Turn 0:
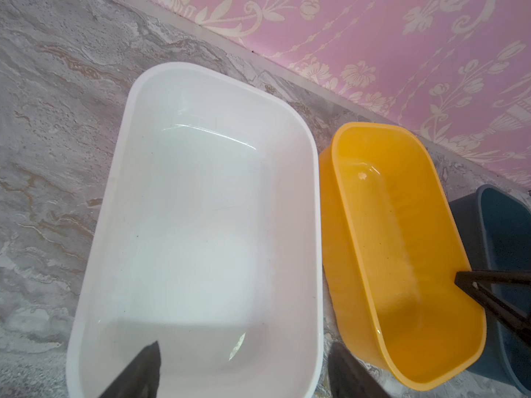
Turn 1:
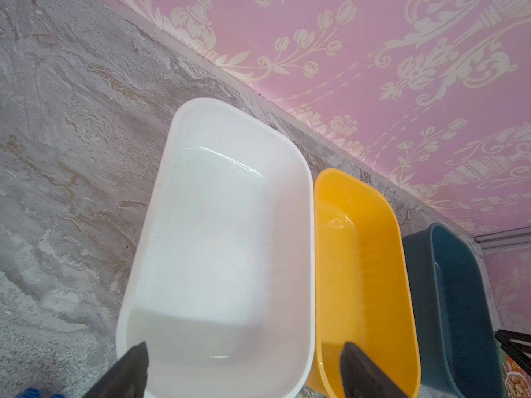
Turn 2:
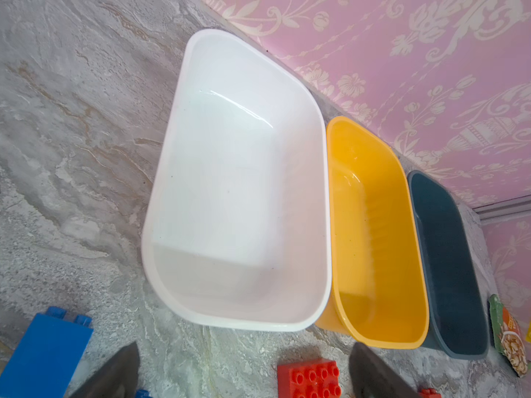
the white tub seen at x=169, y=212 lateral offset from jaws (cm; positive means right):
-6.6
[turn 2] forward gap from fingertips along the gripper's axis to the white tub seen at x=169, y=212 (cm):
14.3
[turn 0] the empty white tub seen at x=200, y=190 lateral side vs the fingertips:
left
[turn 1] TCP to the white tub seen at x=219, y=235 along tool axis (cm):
17.5
